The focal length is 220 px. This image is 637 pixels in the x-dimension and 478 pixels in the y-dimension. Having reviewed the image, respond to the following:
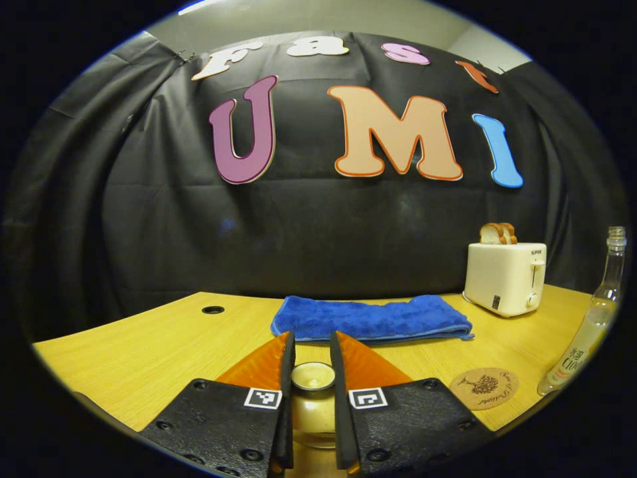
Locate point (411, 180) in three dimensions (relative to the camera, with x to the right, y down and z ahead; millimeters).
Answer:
(214, -154, 441)

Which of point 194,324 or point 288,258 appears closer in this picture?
point 194,324

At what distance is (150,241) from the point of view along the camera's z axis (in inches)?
18.81

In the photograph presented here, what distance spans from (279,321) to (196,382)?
26.4 centimetres

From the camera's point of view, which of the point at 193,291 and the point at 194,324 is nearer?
the point at 194,324

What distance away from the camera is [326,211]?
1.556 feet

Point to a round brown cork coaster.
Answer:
(484, 387)

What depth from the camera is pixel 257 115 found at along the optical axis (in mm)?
384

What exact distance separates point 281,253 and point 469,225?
19.18 inches

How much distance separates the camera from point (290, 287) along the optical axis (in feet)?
1.71

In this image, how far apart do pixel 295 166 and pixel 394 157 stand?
0.23m

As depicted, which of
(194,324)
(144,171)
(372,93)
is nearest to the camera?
(194,324)

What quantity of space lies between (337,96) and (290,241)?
0.43 meters

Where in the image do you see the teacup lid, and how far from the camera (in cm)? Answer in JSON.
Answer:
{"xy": [313, 377], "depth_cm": 9.0}

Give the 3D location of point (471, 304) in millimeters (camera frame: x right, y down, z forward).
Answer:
(365, 173, 386)

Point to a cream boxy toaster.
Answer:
[505,277]

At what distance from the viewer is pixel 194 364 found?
19.0cm

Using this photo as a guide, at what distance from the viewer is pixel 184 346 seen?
0.757 ft

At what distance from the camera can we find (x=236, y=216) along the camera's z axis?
516 millimetres

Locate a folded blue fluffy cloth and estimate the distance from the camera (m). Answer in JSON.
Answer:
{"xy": [369, 317], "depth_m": 0.311}

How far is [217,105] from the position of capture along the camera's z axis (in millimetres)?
480
